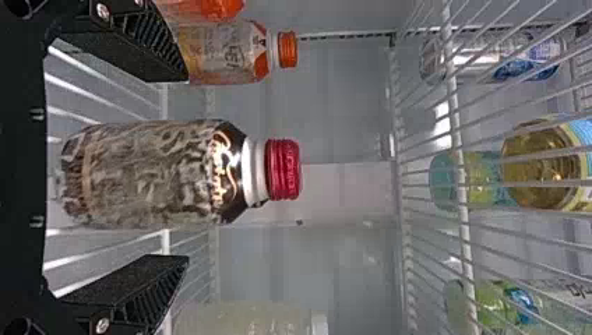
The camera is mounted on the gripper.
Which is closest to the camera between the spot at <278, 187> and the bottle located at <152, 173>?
the bottle located at <152, 173>

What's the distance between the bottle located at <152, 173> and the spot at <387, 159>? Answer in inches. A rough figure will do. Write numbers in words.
fourteen inches

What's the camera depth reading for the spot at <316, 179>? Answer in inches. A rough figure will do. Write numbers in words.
eighteen inches

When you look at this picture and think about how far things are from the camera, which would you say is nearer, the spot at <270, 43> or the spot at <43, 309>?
the spot at <43, 309>

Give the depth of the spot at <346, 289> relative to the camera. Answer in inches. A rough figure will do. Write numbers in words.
eighteen inches

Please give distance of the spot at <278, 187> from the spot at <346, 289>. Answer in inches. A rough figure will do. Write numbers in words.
thirteen inches

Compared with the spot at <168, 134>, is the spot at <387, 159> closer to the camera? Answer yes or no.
no

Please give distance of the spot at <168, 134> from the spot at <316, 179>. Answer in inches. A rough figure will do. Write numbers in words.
twelve inches

